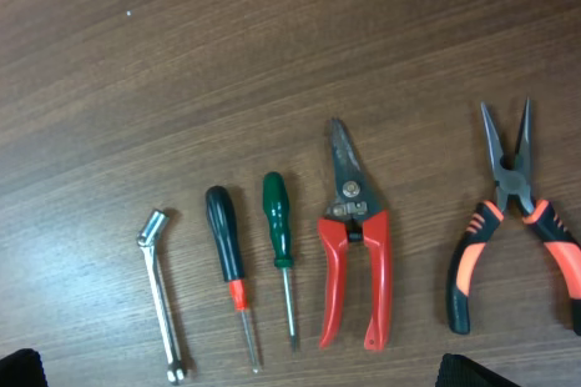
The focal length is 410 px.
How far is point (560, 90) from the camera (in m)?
0.278
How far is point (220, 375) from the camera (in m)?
0.327
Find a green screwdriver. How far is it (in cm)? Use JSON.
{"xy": [276, 197], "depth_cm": 30.8}
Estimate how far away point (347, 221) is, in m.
0.300
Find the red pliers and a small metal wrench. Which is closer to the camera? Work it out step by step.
Red pliers: pixel (353, 222), depth ~ 29.9 cm
Small metal wrench: pixel (157, 222), depth ~ 33.9 cm
Comparison: 29.9 < 33.9
Closer: red pliers
